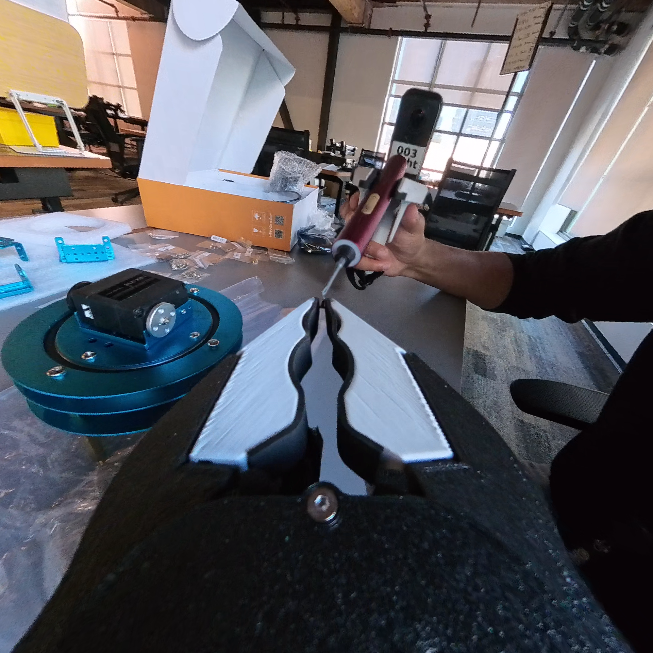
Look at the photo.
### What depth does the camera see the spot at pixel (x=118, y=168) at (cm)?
295cm

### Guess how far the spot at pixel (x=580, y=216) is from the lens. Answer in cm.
349cm

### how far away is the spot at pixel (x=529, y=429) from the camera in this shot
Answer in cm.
128cm

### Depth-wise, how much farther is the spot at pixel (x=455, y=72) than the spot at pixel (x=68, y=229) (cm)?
435cm

